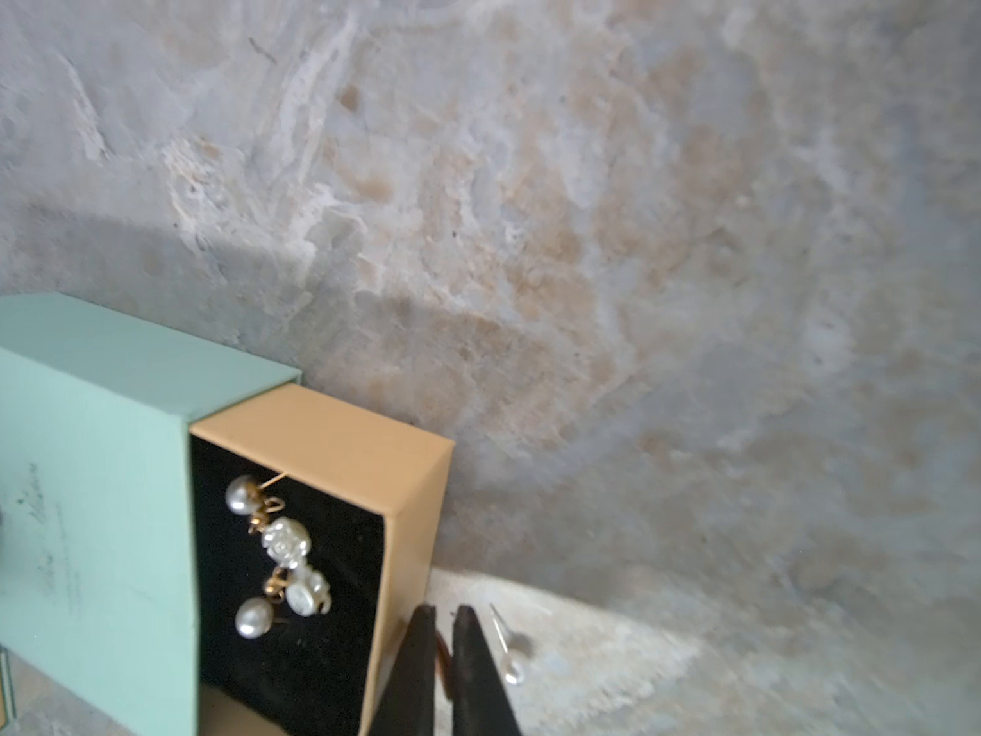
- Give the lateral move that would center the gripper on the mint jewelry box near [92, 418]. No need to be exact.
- The lateral move that lines the hand up with the mint jewelry box near [92, 418] is 0.07 m left.
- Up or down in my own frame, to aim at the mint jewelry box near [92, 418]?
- Pointing the TCP at the mint jewelry box near [92, 418] means moving it in the image up.
